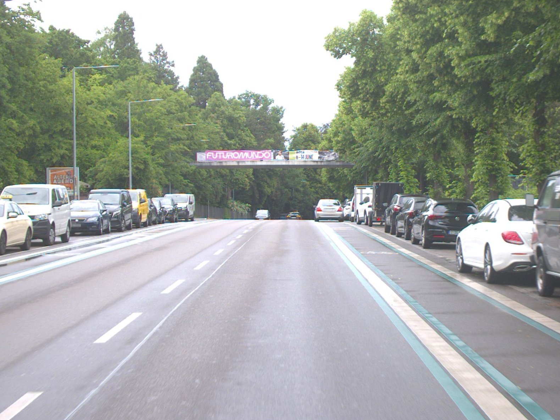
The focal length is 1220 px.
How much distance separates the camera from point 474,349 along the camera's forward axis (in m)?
11.7

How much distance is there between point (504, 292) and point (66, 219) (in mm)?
23226

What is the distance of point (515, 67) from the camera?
35093 millimetres

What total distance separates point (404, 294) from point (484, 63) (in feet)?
58.7

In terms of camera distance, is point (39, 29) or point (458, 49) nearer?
point (458, 49)

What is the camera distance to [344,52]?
58175mm

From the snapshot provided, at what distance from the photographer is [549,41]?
107ft

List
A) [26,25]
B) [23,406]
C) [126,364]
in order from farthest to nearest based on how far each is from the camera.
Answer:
1. [26,25]
2. [126,364]
3. [23,406]

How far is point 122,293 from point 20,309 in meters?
2.49

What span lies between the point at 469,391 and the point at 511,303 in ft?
24.4

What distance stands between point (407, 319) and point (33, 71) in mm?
48290

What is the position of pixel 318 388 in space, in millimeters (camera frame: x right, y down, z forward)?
(294, 1351, 9285)

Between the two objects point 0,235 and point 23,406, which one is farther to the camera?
point 0,235

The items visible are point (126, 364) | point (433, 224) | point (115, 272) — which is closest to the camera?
point (126, 364)

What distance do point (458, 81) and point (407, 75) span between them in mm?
14125

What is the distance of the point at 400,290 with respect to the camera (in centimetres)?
1842

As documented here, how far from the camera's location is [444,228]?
3429 cm

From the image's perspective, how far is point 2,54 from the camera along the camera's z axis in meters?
55.5

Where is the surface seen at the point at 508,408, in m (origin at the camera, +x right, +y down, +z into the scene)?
(1.60, 1.38, 8.49)

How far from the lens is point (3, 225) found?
32.4 meters

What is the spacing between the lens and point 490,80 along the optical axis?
138 feet

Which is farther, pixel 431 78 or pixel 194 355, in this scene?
pixel 431 78

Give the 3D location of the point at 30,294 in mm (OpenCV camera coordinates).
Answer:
(-3716, 1252, 18160)
